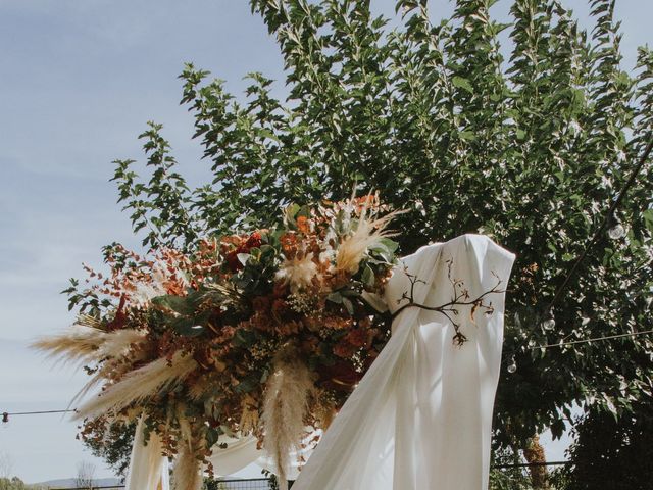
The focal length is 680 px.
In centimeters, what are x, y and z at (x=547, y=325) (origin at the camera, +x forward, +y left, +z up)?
(398, -129, -47)

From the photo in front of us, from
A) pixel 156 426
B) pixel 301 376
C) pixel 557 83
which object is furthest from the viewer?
pixel 557 83

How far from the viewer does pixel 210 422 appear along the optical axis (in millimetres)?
2412

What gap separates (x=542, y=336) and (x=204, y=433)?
2.38 m

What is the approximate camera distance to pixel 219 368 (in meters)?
2.27

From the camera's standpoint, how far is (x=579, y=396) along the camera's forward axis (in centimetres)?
418

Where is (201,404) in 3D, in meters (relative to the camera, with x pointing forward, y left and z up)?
(2.43, 0.45, -0.57)

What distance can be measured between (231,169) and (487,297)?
3.62 meters

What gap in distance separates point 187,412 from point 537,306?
2.51 m

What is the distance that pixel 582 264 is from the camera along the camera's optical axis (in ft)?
13.4

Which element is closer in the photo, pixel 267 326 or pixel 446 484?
pixel 446 484

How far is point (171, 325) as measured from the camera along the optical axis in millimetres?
2373

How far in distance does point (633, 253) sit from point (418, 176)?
1.49m

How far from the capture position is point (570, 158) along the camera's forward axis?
4117 mm

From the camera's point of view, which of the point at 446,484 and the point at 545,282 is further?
the point at 545,282

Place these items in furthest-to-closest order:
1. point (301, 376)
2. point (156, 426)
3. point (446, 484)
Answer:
point (156, 426)
point (301, 376)
point (446, 484)

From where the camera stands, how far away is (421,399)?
1941 millimetres

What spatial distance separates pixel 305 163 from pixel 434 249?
9.51 feet

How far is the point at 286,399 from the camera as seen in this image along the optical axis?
6.65 feet

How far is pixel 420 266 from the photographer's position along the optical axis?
207 centimetres

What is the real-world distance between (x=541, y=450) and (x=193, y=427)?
40.6 ft

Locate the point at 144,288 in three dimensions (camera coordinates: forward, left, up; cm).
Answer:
(271, 73, -17)

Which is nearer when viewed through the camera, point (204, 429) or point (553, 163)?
point (204, 429)
